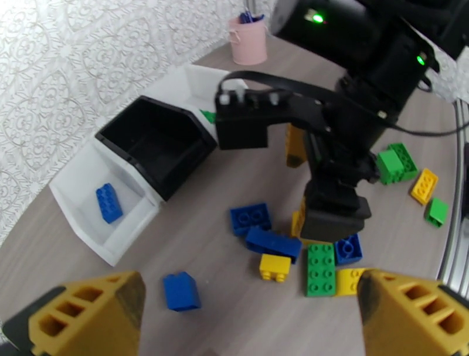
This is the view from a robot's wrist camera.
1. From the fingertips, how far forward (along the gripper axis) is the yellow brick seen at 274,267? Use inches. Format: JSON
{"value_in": 4.6}
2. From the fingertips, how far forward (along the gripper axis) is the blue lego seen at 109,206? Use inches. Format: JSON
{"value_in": 8.3}
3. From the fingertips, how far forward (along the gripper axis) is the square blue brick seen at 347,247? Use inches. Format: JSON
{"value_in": 5.3}
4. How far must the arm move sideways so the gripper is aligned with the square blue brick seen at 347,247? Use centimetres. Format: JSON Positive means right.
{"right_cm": 12.1}
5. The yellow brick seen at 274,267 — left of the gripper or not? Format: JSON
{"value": false}
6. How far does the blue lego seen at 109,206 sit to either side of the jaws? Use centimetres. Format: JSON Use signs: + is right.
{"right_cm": -21.3}
